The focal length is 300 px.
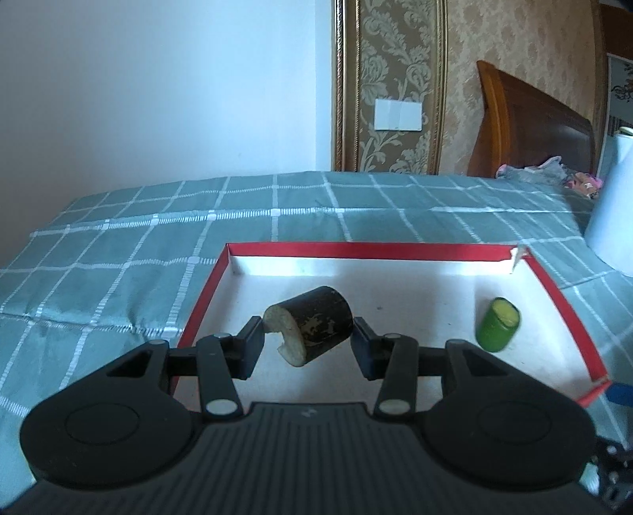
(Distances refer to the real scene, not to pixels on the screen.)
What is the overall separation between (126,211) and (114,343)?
0.309m

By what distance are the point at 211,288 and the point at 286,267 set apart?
80mm

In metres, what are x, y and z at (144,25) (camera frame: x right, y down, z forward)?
(-0.416, -0.573, 0.495)

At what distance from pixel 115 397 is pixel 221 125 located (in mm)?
779

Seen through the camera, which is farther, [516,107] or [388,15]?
[516,107]

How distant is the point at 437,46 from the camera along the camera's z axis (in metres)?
0.698

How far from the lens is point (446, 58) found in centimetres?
72.8

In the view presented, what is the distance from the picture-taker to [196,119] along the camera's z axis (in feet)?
2.244

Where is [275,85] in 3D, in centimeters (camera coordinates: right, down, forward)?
(-8.9, -44.4, 70.5)

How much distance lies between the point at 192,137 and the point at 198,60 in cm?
21.3

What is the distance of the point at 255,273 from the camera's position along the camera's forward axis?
11.36 inches

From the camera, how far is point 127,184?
69.9 centimetres

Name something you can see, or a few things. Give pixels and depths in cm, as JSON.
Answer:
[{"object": "dark cut chunk", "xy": [316, 329], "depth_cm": 13.3}, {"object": "red tray", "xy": [554, 288], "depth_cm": 21.4}]

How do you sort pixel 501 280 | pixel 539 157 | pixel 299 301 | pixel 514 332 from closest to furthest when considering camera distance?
pixel 299 301
pixel 514 332
pixel 501 280
pixel 539 157

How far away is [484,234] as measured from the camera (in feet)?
1.213

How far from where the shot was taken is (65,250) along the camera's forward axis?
1.075 ft

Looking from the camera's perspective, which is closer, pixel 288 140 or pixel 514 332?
pixel 514 332

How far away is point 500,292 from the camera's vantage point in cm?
26.0
